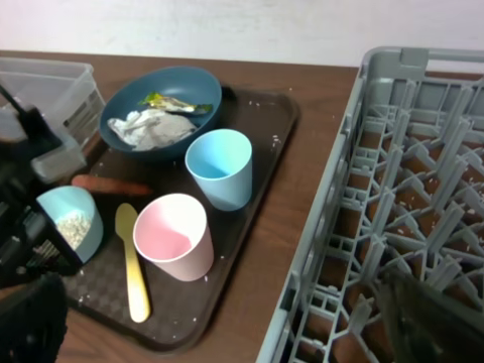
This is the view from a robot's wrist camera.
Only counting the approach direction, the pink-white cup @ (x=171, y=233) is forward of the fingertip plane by 238 mm.
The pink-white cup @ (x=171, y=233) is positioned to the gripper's left.
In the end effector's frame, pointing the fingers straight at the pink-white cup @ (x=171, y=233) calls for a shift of 52 mm to the left and 137 mm down.
